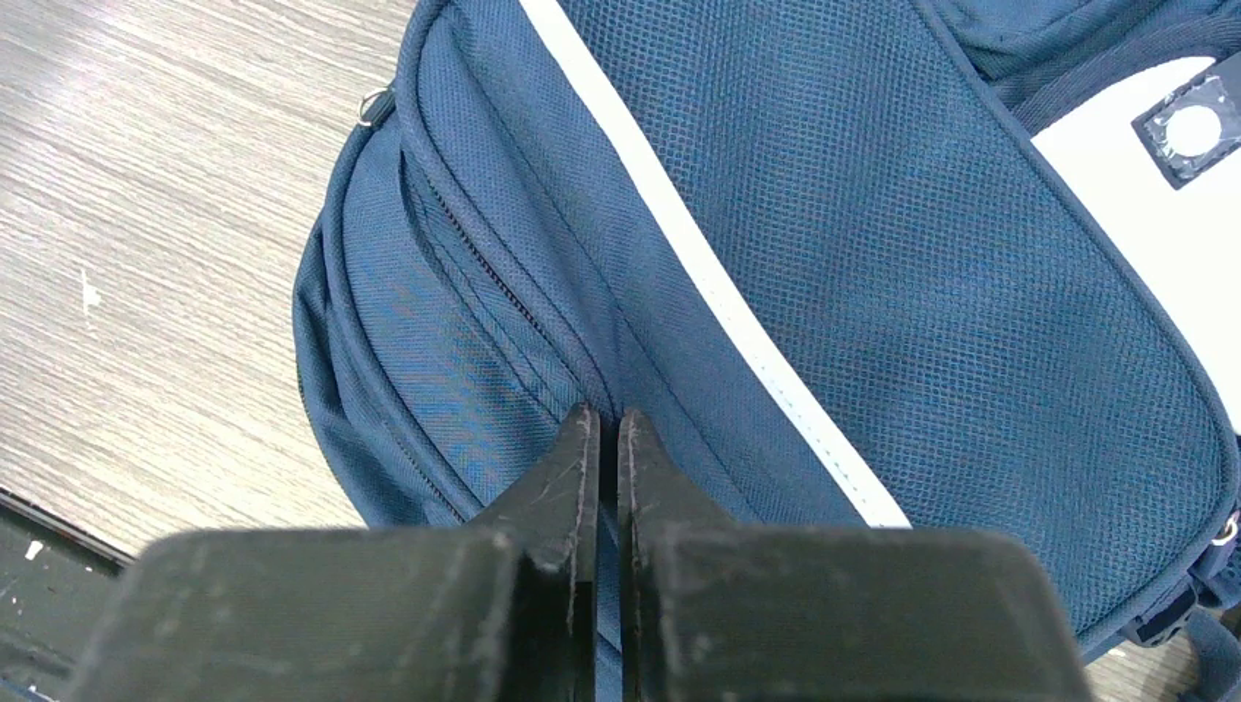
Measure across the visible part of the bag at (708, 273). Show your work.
Physical size ≈ 23.2 cm
Opposite edges: (327, 202), (1197, 365)
Apparent size = √((1197 - 327)² + (365 - 202)²) = 885 px
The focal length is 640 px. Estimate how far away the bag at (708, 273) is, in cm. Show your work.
Depth = focal length · physical size / apparent size = 640 · 23.2 / 885 = 16.8 cm
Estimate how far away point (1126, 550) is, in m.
0.172
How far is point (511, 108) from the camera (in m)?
0.152
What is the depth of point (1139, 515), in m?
0.173
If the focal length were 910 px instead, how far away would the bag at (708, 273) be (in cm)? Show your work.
Depth = focal length · physical size / apparent size = 910 · 23.2 / 885 = 23.9 cm
